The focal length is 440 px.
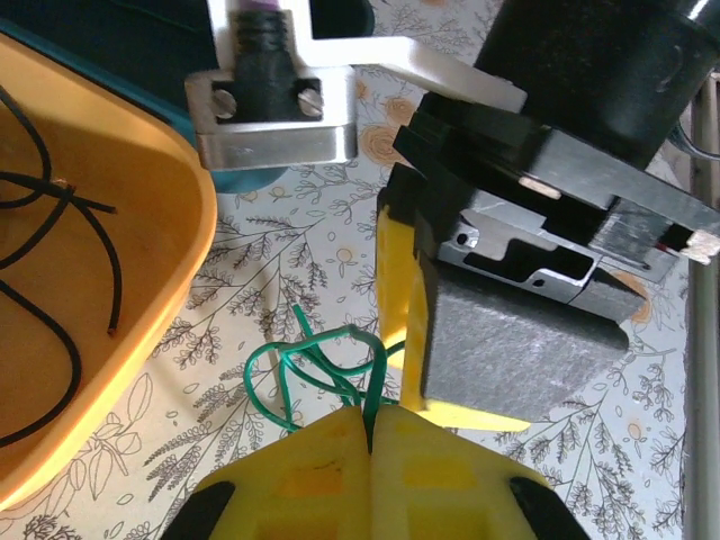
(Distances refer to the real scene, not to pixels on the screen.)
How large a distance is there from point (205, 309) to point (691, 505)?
29.0 centimetres

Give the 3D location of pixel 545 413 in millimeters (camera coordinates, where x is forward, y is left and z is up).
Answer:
(127, -53, -42)

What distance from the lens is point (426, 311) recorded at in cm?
11.3

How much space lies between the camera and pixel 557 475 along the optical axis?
23.0 cm

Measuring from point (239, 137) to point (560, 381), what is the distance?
10.5cm

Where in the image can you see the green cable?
(295, 357)

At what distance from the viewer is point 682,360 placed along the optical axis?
298 mm

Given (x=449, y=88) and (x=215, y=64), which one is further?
(x=215, y=64)

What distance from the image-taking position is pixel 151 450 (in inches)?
7.08

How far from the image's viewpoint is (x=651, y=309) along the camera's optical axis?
31.1cm

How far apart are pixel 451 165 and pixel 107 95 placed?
14.9 centimetres

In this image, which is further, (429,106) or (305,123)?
(429,106)

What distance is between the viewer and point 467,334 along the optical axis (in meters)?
0.109

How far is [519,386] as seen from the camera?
120 millimetres

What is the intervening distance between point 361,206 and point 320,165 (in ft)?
0.123

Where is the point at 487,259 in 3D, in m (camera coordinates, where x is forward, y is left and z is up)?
(0.110, -0.031, 0.003)

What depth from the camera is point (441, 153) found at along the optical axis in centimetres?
11.4

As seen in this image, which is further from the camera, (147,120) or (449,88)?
(147,120)
